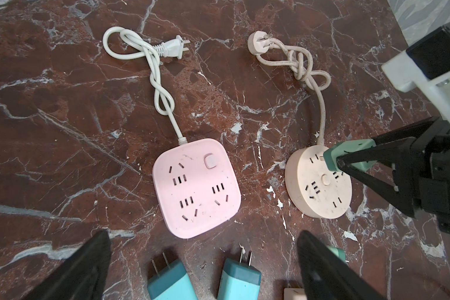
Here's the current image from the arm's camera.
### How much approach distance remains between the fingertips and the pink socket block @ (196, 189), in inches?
I'd say 4.8 in.

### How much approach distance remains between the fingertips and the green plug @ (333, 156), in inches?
I'd say 5.9 in.

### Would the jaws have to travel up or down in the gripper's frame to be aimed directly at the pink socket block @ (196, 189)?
In the gripper's frame, pointing straight at the pink socket block @ (196, 189) requires the gripper to move down.

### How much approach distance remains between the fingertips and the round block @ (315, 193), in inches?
I'd say 6.1 in.

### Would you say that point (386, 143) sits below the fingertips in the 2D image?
No.

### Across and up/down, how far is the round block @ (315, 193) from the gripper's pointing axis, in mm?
Aligning the claw with the round block @ (315, 193) in the gripper's frame takes 162 mm right and 117 mm down.

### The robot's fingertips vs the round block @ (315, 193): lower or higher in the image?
The robot's fingertips are lower in the image.

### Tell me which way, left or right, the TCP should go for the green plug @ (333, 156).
Right, as far as I can tell.

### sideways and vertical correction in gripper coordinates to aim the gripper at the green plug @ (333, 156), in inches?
In the gripper frame, pointing the fingers straight at the green plug @ (333, 156) calls for a shift of 6.6 in right and 2.1 in down.

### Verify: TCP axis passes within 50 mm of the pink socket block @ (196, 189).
no

